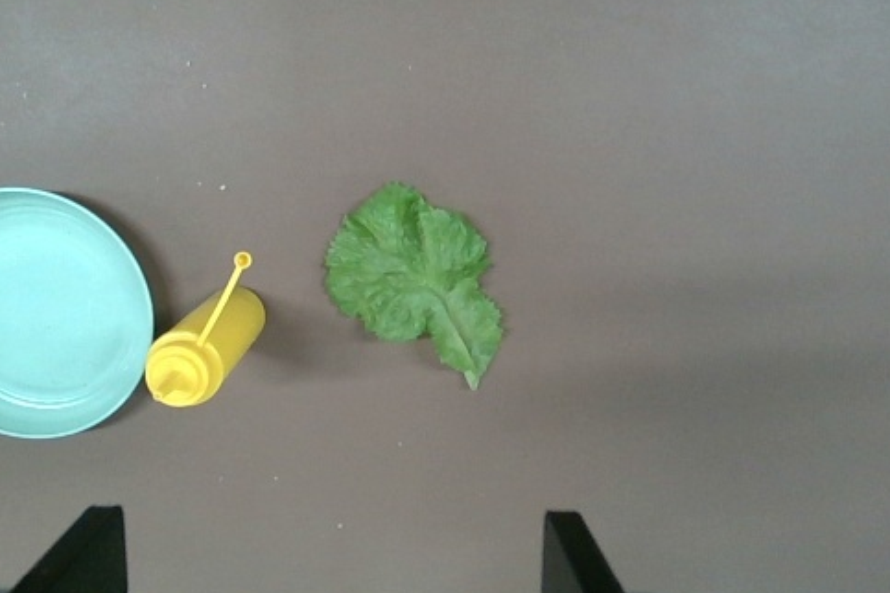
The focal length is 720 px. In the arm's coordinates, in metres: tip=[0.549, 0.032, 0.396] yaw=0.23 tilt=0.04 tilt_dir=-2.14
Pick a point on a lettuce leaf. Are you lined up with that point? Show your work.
Lettuce leaf: pixel (406, 260)
Where the gripper would land: (383, 273)
Error right in the image: about 0.017 m
Error up in the image: about 0.010 m
Image right, in the arm's axes = (cos(yaw), sin(yaw)) = (cos(0.23), sin(0.23)) = (0.974, 0.228)
Image up, in the arm's axes = (-sin(yaw), cos(yaw)) = (-0.228, 0.974)
Move = error right * image right + error up * image up = 0.017 * (0.974, 0.228) + 0.010 * (-0.228, 0.974) = (0.014, 0.014) m
New position = tip + move = (0.549, 0.032) + (0.014, 0.014) = (0.563, 0.046) m
Length of the move = sqrt(0.014^2 + 0.014^2) = 0.01980 m
Lined up (within 0.02 m)? 0.01980 < 0.02, so yes
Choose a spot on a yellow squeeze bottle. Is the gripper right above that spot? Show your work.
Yellow squeeze bottle: pixel (192, 358)
Where the gripper would land: (383, 273)
Error right in the image: about -0.108 m
Error up in the image: about -0.026 m
Image right, in the arm's axes = (cos(yaw), sin(yaw)) = (cos(0.23), sin(0.23)) = (0.974, 0.228)
Image up, in the arm's axes = (-sin(yaw), cos(yaw)) = (-0.228, 0.974)
Move = error right * image right + error up * image up = -0.108 * (0.974, 0.228) + (-0.026) * (-0.228, 0.974) = (-0.099, -0.050) m
New position = tip + move = (0.549, 0.032) + (-0.099, -0.050) = (0.450, -0.018) m
Length of the move = sqrt((-0.099)^2 + (-0.050)^2) = 0.111 m
Lined up (within 0.02 m)? 0.111 >= 0.02, so no
